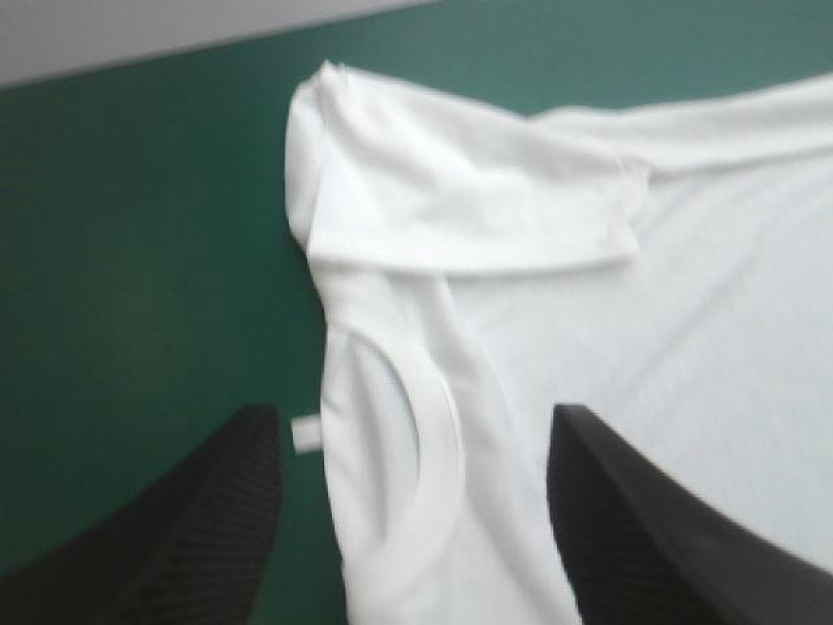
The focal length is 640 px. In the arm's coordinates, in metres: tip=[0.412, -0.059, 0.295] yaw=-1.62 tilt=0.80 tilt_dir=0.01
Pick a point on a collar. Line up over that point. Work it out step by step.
Collar: at (423, 483)
Going straight down, the gripper lands at: (447, 529)
Error right in the image ≈ -0.010 m
Error up in the image ≈ 0.022 m
Image right, in the arm's axes = (cos(yaw), sin(yaw)) = (cos(-1.62), sin(-1.62)) = (-0.049, -0.999)
Image up, in the arm's axes = (-sin(yaw), cos(yaw)) = (0.999, -0.049)
Move = error right · image right + error up · image up = -0.010 · (-0.049, -0.999) + 0.022 · (0.999, -0.049) = (0.022, 0.009) m
New position = tip + move = (0.412, -0.059) + (0.022, 0.009) = (0.434, -0.050) m
Distance to move = √(0.022² + 0.009²) = 0.024 m
Lined up to begin with (within 0.02 m)? 0.024 ≥ 0.02, so no
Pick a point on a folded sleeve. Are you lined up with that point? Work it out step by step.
Folded sleeve: at (456, 182)
Going straight down, the gripper lands at: (447, 529)
Error right in the image ≈ 0.016 m
Error up in the image ≈ 0.187 m
Image right, in the arm's axes = (cos(yaw), sin(yaw)) = (cos(-1.62), sin(-1.62)) = (-0.049, -0.999)
Image up, in the arm's axes = (-sin(yaw), cos(yaw)) = (0.999, -0.049)
Move = error right · image right + error up · image up = 0.016 · (-0.049, -0.999) + 0.187 · (0.999, -0.049) = (0.186, -0.025) m
New position = tip + move = (0.412, -0.059) + (0.186, -0.025) = (0.598, -0.084) m
Distance to move = √(0.186² + (-0.025)²) = 0.188 m
Lined up (within 0.02 m)? 0.188 ≥ 0.02, so no
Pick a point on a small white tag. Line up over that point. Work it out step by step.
Small white tag: at (306, 434)
Going straight down, the gripper lands at: (447, 529)
Error right in the image ≈ -0.072 m
Error up in the image ≈ 0.050 m
Image right, in the arm's axes = (cos(yaw), sin(yaw)) = (cos(-1.62), sin(-1.62)) = (-0.049, -0.999)
Image up, in the arm's axes = (-sin(yaw), cos(yaw)) = (0.999, -0.049)
Move = error right · image right + error up · image up = -0.072 · (-0.049, -0.999) + 0.050 · (0.999, -0.049) = (0.053, 0.069) m
New position = tip + move = (0.412, -0.059) + (0.053, 0.069) = (0.465, 0.010) m
Distance to move = √(0.053² + 0.069²) = 0.087 m
Lined up to begin with (within 0.02 m)? 0.087 ≥ 0.02, so no
